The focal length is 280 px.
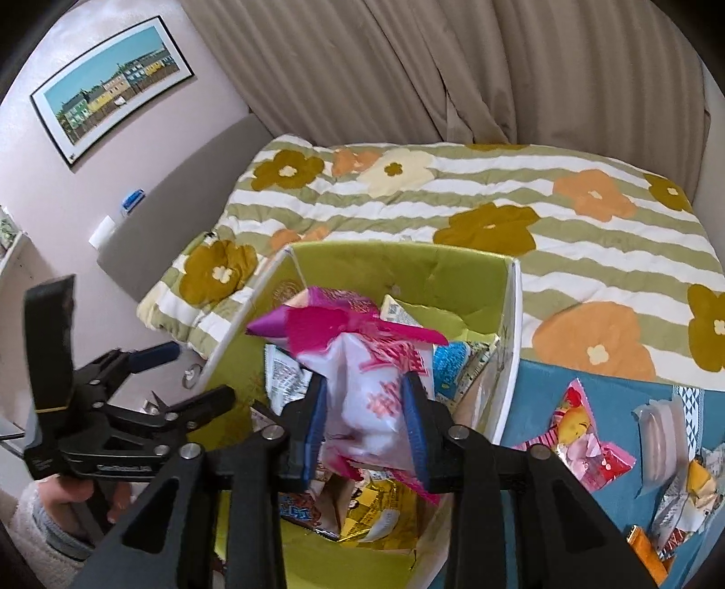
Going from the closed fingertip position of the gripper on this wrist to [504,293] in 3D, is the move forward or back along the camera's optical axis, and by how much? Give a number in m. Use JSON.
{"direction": "forward", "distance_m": 0.085}

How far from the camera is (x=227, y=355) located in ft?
0.814

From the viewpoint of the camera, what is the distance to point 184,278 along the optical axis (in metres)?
0.769

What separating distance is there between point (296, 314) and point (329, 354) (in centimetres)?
3.3

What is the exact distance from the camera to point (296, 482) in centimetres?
6.6

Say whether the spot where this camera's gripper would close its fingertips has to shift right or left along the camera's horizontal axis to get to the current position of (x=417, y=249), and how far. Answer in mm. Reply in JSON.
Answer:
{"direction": "right", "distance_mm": 47}

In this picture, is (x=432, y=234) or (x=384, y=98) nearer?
(x=432, y=234)

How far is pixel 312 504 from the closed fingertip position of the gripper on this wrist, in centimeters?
15.7

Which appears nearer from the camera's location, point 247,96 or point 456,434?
point 456,434

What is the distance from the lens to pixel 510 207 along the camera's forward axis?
61.4 cm

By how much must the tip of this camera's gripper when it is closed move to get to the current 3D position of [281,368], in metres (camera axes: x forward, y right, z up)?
(0.128, -0.080, -0.020)

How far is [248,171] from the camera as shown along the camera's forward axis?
1009mm

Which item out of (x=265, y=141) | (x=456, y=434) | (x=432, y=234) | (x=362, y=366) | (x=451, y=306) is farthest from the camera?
(x=265, y=141)

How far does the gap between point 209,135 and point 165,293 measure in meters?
0.790

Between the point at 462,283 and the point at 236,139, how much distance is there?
4.362ft

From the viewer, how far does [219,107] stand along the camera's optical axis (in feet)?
3.133

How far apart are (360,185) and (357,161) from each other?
0.205 meters

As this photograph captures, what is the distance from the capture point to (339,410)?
122 millimetres

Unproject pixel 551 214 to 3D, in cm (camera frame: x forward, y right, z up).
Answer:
(55.9, 48.3, 24.5)

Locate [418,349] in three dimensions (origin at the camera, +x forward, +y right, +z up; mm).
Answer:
(148, 30, -21)

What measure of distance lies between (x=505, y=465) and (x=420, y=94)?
118.2 cm

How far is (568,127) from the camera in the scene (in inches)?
25.55

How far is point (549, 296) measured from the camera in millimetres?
456

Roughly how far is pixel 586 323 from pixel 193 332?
1032mm

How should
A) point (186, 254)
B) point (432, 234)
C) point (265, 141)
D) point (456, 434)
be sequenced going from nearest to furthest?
1. point (456, 434)
2. point (432, 234)
3. point (186, 254)
4. point (265, 141)

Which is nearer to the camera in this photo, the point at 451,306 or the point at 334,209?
the point at 451,306

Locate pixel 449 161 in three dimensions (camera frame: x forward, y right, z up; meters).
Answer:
(0.819, 0.297, 0.507)
